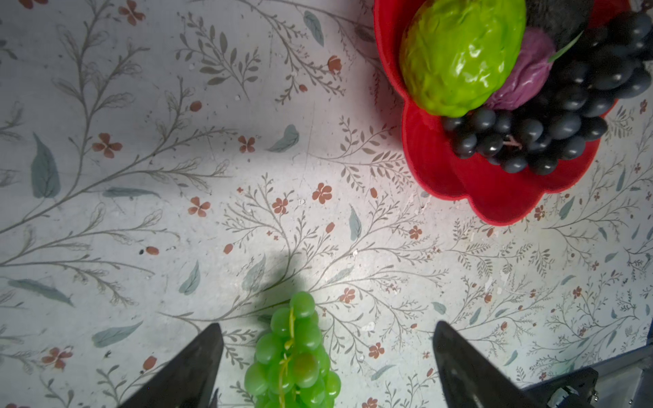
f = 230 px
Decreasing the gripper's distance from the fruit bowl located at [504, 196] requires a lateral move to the right.
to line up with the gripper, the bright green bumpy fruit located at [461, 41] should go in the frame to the left.
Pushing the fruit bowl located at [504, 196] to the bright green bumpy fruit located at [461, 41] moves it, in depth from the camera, closer
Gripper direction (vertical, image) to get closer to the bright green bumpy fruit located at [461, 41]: up.
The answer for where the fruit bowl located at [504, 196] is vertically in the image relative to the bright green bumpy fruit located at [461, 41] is down.
